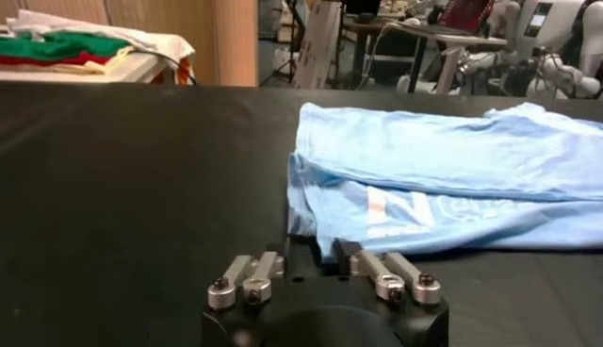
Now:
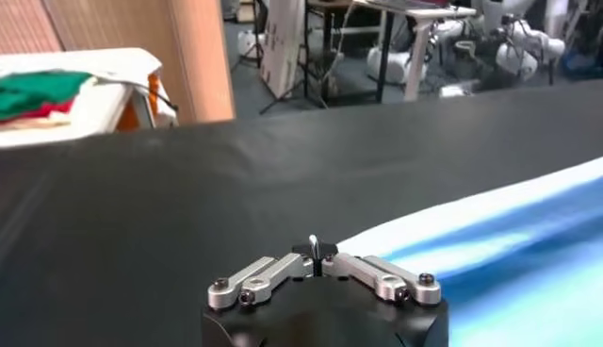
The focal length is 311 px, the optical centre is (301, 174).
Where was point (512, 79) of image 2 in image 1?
hidden
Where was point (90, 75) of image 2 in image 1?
[129, 44]
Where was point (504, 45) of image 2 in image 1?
[534, 78]
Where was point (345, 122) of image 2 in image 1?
[351, 99]
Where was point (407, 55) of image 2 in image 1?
[436, 83]
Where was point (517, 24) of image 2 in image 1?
[549, 56]
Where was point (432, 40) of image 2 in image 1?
[462, 68]
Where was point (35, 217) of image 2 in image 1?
[53, 126]
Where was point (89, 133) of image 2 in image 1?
[117, 80]
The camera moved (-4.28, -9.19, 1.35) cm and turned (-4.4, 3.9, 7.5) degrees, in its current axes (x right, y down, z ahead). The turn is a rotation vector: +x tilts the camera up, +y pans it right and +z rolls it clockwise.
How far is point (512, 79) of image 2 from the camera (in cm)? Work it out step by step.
Match in image 1: hidden, so can't triangulate
Estimated depth ≈ 202.3 cm
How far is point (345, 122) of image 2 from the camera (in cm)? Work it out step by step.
Match in image 1: (351, 99)
Lens distortion: small
Without the rotation = (351, 99) rotated by (4.4, -3.9, -7.5) degrees = (319, 69)
Parallax in y = 69 - 122 = -53 px
Pixels from centre = 69 - 174 = -105 px
Depth = (focal length · move down - pixels from centre · move ahead) / parallax = (311 · (-9.19) - (-105) · 1.35) / (-53) = (-2858.09 - (-141.75)) / (-53) = -2716.34 / (-53) = 51.3 cm
